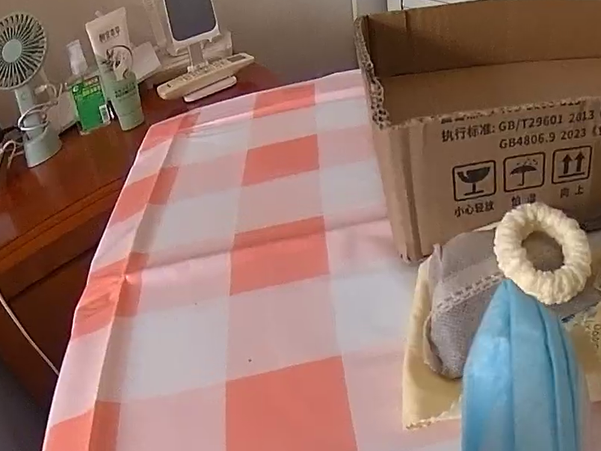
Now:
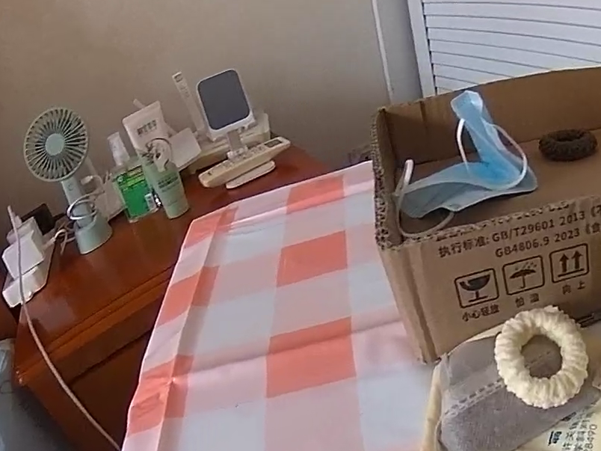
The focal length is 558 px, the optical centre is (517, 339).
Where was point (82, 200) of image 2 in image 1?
[34, 110]
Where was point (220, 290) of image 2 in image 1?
[180, 189]
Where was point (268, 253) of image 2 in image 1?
[233, 155]
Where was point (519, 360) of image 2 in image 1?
[521, 251]
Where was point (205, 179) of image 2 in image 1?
[163, 91]
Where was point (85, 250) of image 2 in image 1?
[33, 162]
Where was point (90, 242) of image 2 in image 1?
[38, 155]
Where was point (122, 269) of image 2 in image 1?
[71, 180]
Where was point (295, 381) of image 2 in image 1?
[262, 277]
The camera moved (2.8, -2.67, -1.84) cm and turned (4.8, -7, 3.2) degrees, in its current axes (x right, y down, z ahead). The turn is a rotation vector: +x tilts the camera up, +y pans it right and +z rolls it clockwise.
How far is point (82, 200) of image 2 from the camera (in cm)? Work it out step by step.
Same point in image 1: (34, 110)
Lens distortion: too large to triangulate
Estimated depth ≈ 58.7 cm
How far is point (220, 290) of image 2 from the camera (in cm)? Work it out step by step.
Same point in image 1: (180, 189)
Lens distortion: too large to triangulate
Estimated depth ≈ 38.2 cm
